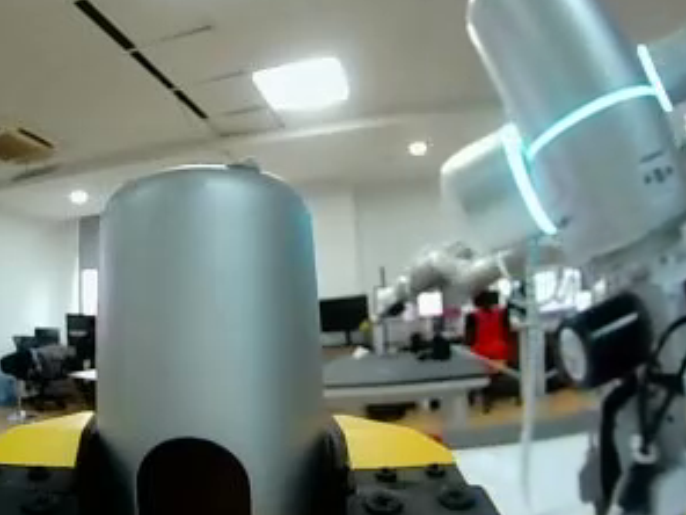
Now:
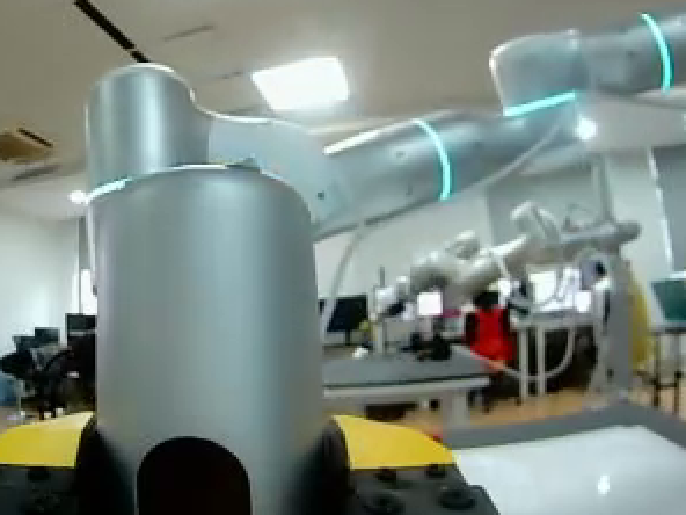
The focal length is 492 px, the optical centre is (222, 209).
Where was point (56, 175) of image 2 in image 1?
[56, 175]
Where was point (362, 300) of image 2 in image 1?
[363, 300]
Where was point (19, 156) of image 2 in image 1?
[20, 156]
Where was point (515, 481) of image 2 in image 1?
[515, 481]
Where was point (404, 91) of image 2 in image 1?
[403, 91]
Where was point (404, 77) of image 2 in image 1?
[403, 77]
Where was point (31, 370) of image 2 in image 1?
[31, 370]
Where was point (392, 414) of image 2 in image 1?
[393, 414]
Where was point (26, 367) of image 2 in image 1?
[27, 367]
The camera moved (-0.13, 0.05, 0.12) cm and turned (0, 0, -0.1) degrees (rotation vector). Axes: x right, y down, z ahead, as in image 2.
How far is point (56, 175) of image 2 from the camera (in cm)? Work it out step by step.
Match in image 1: (56, 175)
Lens distortion: too large to triangulate
Estimated depth ≈ 486.6 cm
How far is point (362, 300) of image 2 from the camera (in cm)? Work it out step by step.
Match in image 1: (363, 300)
Lens distortion: small
Without the rotation = (363, 300) rotated by (0, 0, 0.1) degrees = (363, 300)
Shift in x = 363 − 362 = 1 px, too small to triangulate
Estimated depth ≈ 467.2 cm
